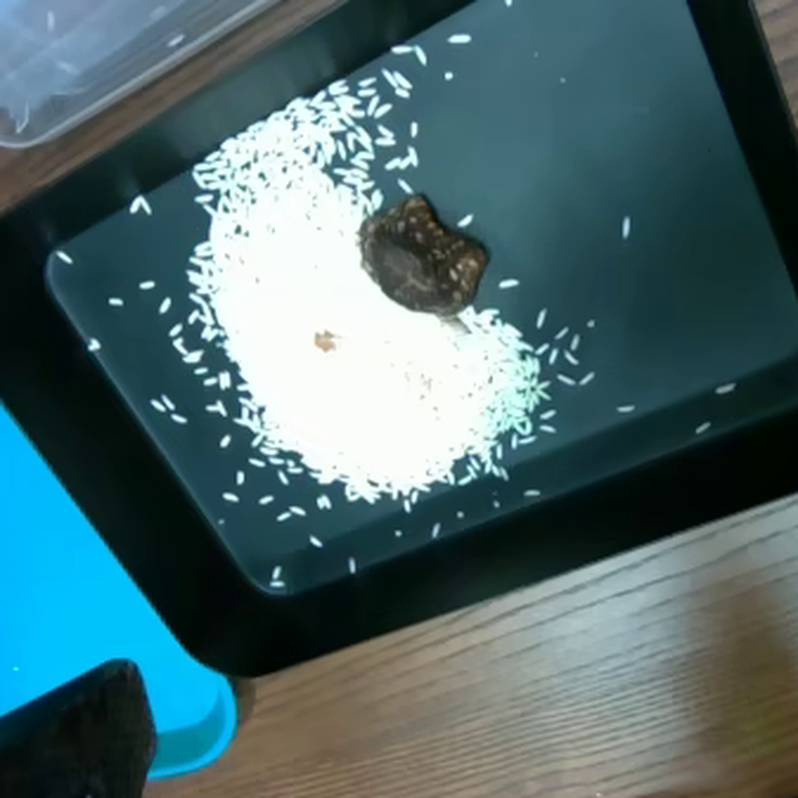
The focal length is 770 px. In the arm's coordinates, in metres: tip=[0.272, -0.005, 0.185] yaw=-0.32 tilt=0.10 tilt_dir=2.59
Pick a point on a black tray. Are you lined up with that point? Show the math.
Black tray: at (692, 166)
Going straight down, the gripper lands at: (570, 308)
Error right in the image ≈ 0.038 m
Error up in the image ≈ 0.047 m
Image right, in the arm's axes = (cos(yaw), sin(yaw)) = (cos(-0.32), sin(-0.32)) = (0.949, -0.315)
Image up, in the arm's axes = (-sin(yaw), cos(yaw)) = (0.315, 0.949)
Move = error right * image right + error up * image up = 0.038 * (0.949, -0.315) + 0.047 * (0.315, 0.949) = (0.051, 0.033) m
Goal = tip + move = (0.272, -0.005) + (0.051, 0.033) = (0.323, 0.028) m
Distance to move = sqrt(0.051^2 + 0.033^2) = 0.061 m
Lined up (within 0.02 m)? 0.061 >= 0.02, so no
